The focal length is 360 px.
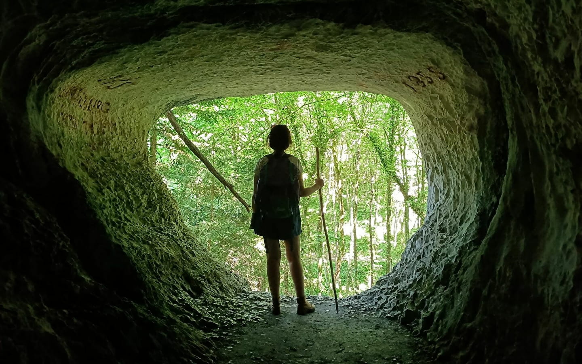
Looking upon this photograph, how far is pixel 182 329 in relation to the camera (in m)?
2.49

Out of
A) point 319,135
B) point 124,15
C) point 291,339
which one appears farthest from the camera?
point 319,135

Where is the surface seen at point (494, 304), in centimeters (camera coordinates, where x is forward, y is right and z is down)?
(205, 116, 70)

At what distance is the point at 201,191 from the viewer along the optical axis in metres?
8.48

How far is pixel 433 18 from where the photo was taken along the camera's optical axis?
224 cm

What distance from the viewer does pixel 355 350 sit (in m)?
2.67

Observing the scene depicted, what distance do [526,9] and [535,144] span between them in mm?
714

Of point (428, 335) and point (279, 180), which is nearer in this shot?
point (428, 335)

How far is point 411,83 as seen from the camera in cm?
337

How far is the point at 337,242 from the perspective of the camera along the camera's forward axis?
11.1 meters

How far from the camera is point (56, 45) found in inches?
82.8

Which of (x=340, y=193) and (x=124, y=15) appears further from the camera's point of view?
(x=340, y=193)

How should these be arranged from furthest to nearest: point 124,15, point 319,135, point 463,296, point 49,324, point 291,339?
point 319,135, point 291,339, point 463,296, point 124,15, point 49,324

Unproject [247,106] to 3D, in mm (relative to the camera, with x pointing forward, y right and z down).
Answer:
(8609, -1046, -1789)

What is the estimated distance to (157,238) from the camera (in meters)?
3.39

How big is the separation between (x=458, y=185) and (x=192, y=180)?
6509mm

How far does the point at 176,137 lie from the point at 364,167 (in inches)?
240

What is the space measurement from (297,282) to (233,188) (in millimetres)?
1673

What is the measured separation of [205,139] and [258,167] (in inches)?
221

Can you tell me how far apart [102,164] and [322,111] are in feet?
21.4

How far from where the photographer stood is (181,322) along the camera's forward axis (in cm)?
258

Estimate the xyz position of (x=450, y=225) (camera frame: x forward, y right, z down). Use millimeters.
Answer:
(3150, 1395, 376)
